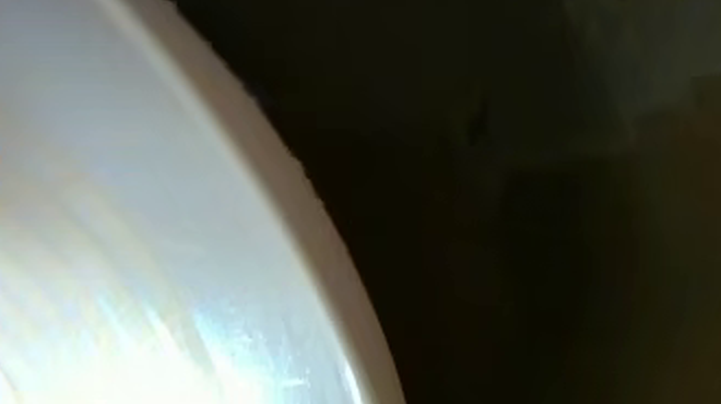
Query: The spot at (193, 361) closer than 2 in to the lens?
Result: Nope
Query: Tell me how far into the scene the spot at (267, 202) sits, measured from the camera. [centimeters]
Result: 8.8 cm
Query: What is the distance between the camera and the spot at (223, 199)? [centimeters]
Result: 9.1 cm
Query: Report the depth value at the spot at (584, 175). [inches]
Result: 2.9 in
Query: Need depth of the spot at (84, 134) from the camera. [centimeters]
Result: 9.7 cm
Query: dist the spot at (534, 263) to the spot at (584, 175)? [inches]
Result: 0.5 in
